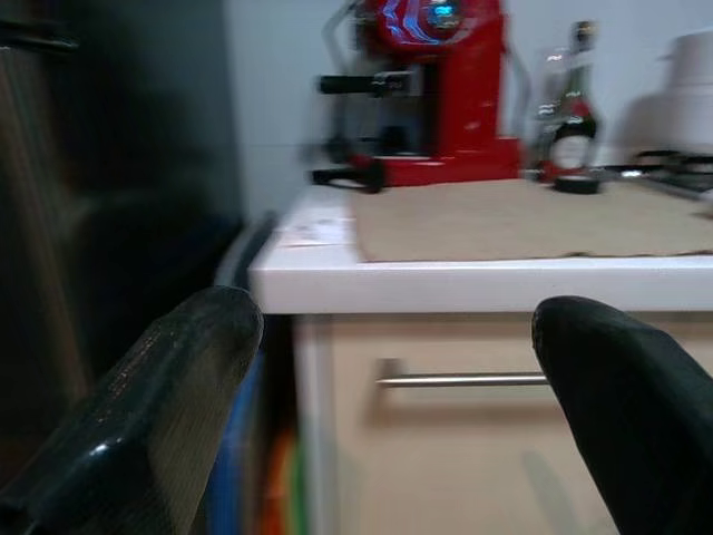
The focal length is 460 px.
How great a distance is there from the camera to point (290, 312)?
339 mm

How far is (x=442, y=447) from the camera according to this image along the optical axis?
15.99 inches

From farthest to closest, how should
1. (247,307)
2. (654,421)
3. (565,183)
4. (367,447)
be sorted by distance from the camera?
(565,183) → (367,447) → (247,307) → (654,421)

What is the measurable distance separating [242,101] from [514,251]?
2.098ft

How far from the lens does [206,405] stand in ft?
0.245

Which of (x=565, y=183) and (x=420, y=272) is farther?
(x=565, y=183)

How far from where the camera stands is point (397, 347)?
0.366 m

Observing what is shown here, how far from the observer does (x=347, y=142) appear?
2.391 feet

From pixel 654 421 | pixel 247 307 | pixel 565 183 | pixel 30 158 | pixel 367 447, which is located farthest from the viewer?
pixel 565 183

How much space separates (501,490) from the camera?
425 millimetres

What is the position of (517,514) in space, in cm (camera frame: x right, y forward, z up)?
(15.2, 43.8, -23.5)

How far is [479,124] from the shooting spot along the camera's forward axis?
2.114 ft

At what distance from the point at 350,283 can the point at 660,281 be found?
23.3 cm

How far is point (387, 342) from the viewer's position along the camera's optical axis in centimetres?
36.4

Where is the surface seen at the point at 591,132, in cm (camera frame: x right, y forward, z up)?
(37.5, 73.4, 22.7)

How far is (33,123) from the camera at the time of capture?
0.951ft

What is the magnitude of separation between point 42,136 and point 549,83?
0.721 metres

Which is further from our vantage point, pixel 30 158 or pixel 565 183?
pixel 565 183

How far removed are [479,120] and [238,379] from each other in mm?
629

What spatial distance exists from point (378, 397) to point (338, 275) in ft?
0.388

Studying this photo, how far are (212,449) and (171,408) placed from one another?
0.075ft

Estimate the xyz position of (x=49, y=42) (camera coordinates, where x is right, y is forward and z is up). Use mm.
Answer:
(-207, 299, 153)

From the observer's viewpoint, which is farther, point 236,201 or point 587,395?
point 236,201
